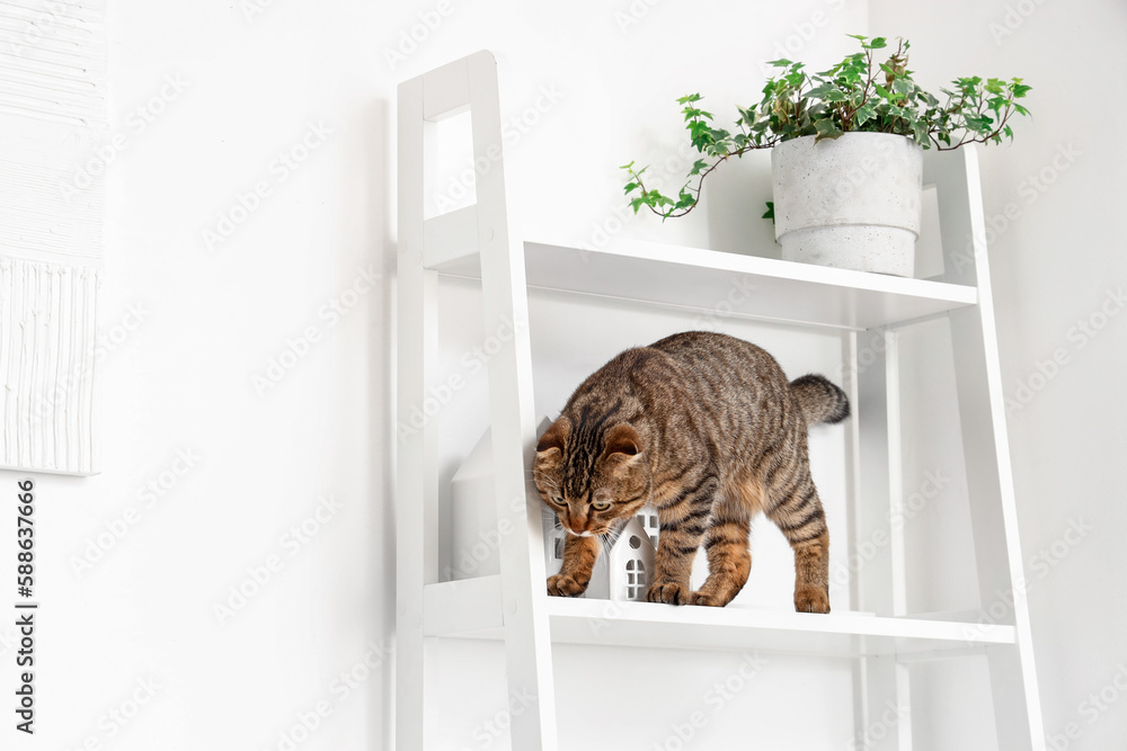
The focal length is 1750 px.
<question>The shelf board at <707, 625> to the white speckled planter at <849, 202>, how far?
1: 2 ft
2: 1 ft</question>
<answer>1</answer>
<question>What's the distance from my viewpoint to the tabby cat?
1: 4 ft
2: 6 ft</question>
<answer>2</answer>
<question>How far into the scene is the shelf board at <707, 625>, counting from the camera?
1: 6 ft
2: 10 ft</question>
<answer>1</answer>
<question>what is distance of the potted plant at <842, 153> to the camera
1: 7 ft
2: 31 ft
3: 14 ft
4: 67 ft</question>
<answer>1</answer>
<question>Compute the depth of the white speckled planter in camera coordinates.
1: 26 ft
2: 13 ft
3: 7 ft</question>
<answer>3</answer>
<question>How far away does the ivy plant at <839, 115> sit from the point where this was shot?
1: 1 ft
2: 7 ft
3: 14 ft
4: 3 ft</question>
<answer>2</answer>
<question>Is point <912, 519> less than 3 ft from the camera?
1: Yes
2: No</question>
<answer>2</answer>
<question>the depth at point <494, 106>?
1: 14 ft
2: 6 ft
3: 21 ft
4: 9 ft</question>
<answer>2</answer>
